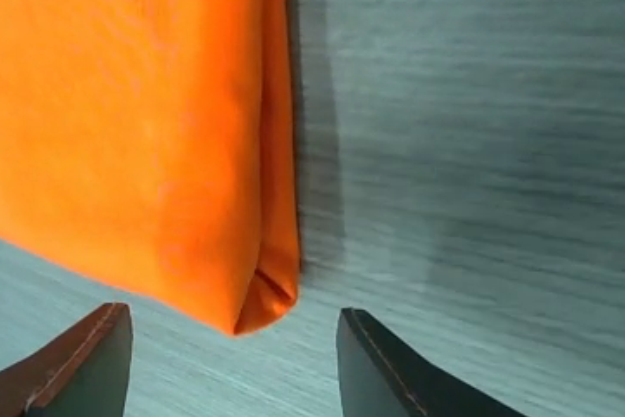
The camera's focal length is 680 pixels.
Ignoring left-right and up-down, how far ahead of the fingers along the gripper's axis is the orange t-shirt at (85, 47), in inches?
2.9 in
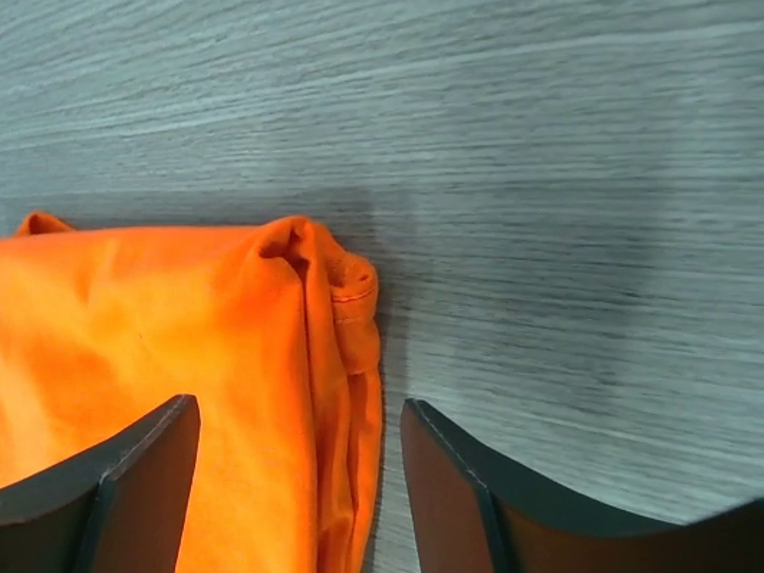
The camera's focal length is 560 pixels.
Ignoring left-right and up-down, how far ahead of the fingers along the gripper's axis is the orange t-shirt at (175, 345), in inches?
1.5 in
